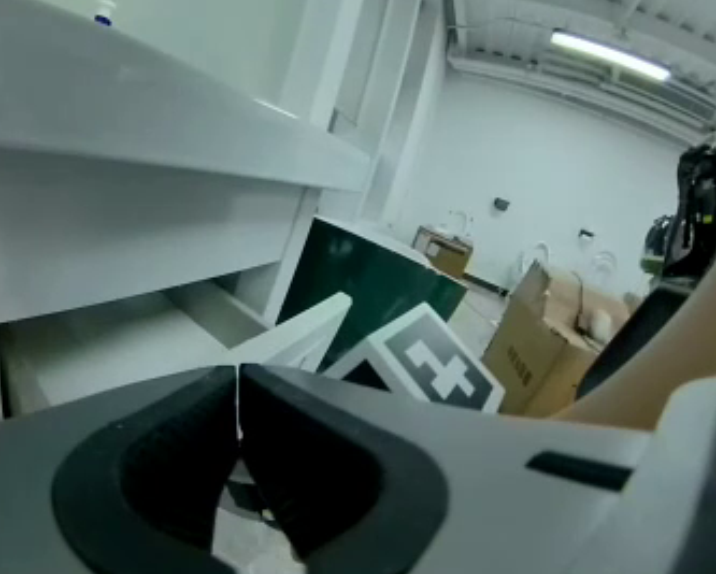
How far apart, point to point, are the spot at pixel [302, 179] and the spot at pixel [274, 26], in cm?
approx. 111.1 centimetres
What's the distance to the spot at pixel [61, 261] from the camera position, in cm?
approx. 10.7 centimetres
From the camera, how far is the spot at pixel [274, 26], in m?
approx. 0.915 metres
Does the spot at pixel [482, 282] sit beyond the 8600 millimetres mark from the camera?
no
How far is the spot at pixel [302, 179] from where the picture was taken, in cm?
approx. 23.4 centimetres
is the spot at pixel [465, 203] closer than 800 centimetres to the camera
yes
